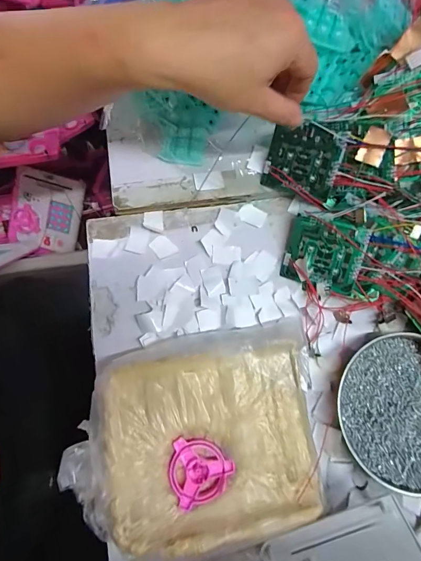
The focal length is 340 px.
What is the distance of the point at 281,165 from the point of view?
346 millimetres

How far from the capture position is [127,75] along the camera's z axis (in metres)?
0.223

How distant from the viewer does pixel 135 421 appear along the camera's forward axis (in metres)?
0.300

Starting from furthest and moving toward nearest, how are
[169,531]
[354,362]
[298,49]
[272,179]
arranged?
1. [272,179]
2. [354,362]
3. [169,531]
4. [298,49]

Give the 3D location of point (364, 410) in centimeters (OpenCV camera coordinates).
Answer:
(14.6, 12.2, 32.2)

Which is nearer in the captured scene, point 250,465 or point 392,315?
point 250,465

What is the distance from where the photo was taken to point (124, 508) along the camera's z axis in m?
0.283

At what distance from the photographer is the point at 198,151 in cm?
36.2

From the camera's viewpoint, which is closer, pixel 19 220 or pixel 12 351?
pixel 12 351

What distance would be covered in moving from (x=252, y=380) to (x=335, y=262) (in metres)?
0.141

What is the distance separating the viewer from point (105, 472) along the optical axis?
28.3cm

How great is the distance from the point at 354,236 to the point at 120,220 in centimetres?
24.1

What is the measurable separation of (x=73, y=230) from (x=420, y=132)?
1.906 feet

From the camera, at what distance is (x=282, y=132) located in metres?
0.335

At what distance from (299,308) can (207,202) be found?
0.149m

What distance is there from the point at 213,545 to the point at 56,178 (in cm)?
60.9

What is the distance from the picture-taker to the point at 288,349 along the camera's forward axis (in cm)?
31.1

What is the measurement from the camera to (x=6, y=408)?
0.393 metres

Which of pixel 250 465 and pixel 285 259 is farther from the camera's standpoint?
pixel 285 259

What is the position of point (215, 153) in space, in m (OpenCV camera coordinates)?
(0.005, -0.138, 0.365)

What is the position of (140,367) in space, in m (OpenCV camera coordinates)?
(-0.062, 0.078, 0.308)

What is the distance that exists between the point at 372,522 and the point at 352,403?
0.300 ft

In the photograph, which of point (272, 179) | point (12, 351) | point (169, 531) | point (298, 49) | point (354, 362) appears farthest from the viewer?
point (12, 351)
